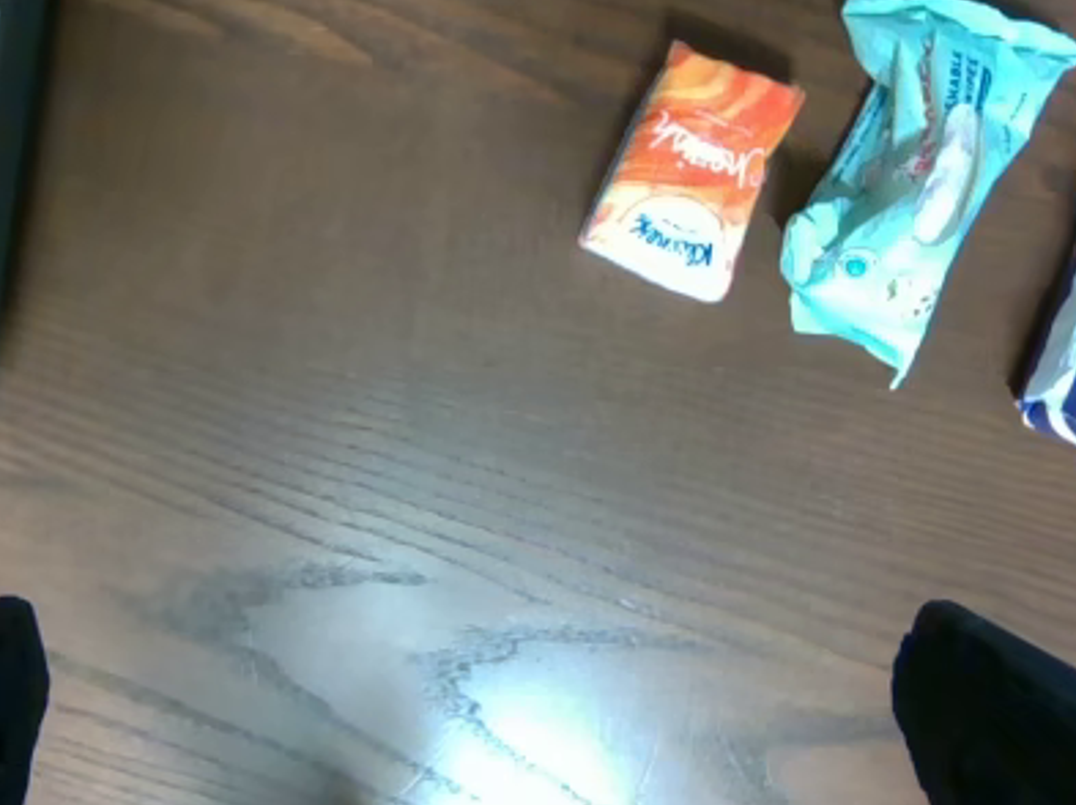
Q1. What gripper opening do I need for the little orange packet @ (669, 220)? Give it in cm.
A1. 5 centimeters

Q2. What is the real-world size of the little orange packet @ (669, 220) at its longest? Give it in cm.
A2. 7 centimeters

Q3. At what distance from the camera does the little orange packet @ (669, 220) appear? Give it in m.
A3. 0.29 meters

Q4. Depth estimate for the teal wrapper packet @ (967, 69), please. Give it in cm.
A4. 27 centimeters

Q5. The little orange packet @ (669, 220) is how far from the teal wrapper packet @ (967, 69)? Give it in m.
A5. 0.10 meters

